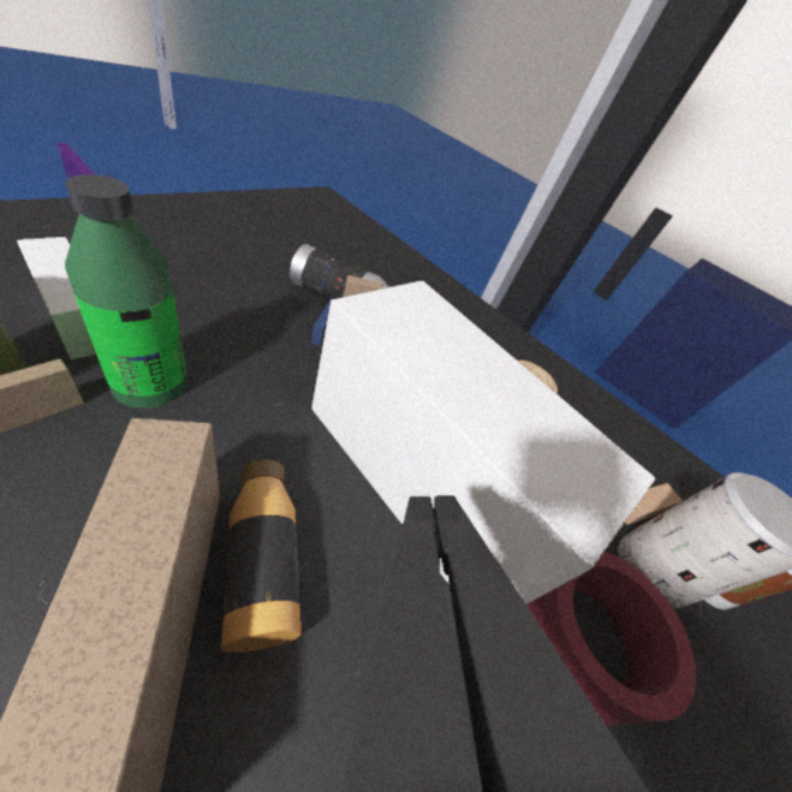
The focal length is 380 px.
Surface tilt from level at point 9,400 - 90 degrees
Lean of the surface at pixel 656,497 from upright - 90 degrees
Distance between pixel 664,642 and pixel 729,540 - 85 mm
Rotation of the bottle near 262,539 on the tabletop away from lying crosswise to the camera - 77 degrees
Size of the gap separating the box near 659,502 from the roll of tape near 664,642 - 89 mm
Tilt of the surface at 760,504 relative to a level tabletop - 0 degrees
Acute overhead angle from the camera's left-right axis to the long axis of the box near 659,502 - 20 degrees
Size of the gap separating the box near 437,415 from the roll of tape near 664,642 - 6 mm
